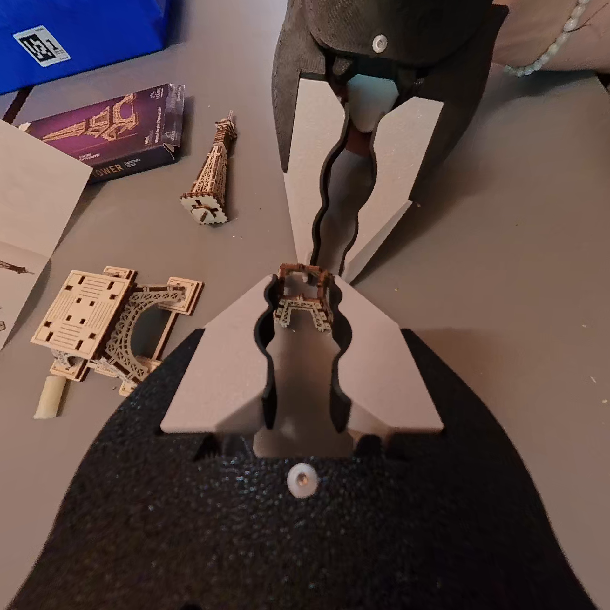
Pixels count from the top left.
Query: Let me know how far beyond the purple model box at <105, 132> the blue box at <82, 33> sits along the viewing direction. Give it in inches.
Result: 1.9
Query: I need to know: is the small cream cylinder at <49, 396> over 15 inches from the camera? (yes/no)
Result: no
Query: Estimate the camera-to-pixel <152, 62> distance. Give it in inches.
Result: 12.0
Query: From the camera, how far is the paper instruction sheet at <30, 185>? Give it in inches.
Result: 8.1
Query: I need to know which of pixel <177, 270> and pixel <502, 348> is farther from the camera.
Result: pixel <177, 270>
